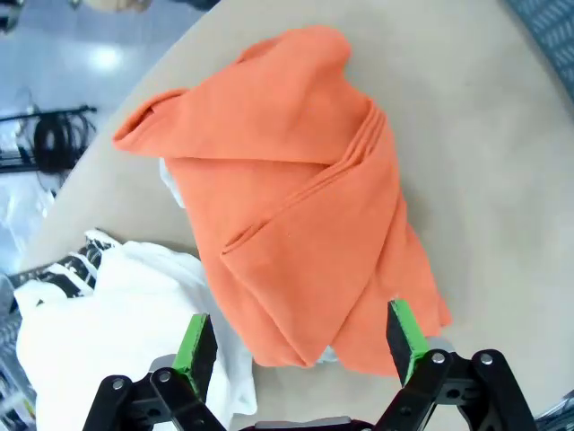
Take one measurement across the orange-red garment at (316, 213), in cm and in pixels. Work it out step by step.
Physical size ≈ 15.7 cm
Edge pixels: (206, 271), (398, 170)
Apparent size = sqrt((398 - 206)^2 + (271 - 170)^2) = 217 px
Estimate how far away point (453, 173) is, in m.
0.245
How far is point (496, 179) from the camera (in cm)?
23.5
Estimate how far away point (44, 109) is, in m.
1.456
